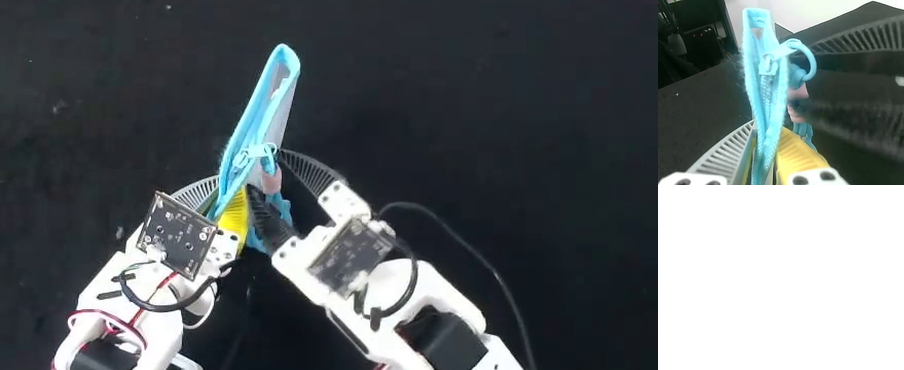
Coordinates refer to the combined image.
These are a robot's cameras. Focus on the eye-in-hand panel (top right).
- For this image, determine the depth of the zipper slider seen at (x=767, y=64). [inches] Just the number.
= 3.9
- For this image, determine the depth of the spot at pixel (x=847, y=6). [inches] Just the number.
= 27.7
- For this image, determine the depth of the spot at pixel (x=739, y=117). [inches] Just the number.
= 13.2
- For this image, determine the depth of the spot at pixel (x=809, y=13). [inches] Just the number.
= 36.5
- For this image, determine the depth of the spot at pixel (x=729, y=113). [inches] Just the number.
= 13.6
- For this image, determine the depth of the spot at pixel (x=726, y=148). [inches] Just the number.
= 3.6
